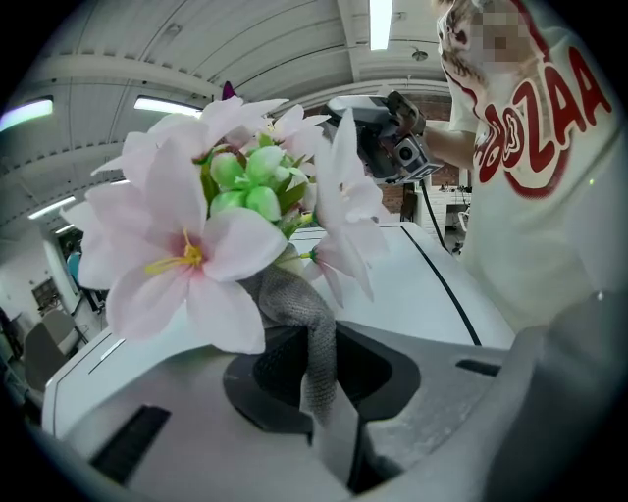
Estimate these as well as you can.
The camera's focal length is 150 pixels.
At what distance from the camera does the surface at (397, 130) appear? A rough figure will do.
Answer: 15 cm, roughly.
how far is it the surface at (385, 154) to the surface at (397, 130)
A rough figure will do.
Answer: About 4 cm apart.
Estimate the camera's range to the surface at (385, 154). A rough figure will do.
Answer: Looks like 16 cm.
